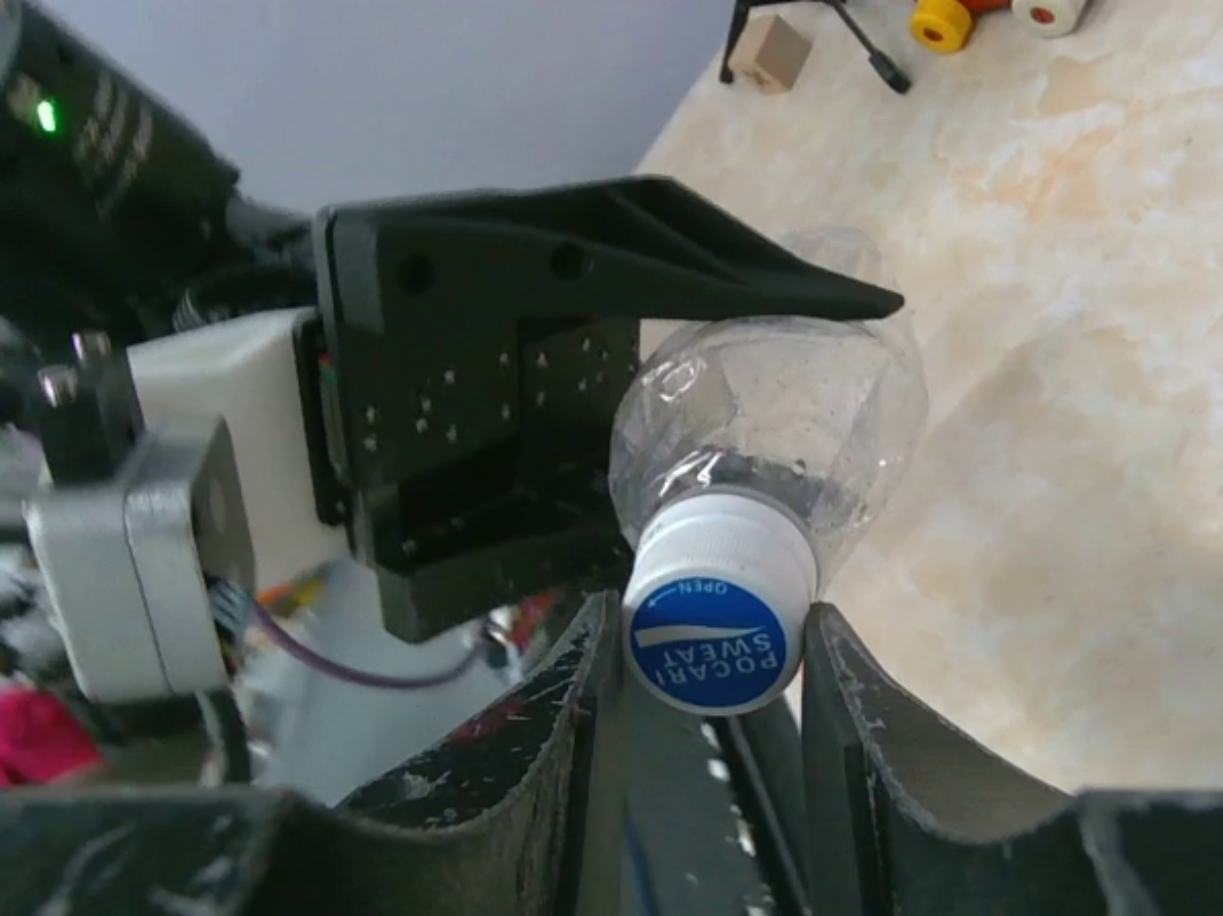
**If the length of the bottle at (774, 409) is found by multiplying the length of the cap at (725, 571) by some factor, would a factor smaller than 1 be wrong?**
Yes

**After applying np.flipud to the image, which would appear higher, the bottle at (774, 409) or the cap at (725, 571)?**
The cap

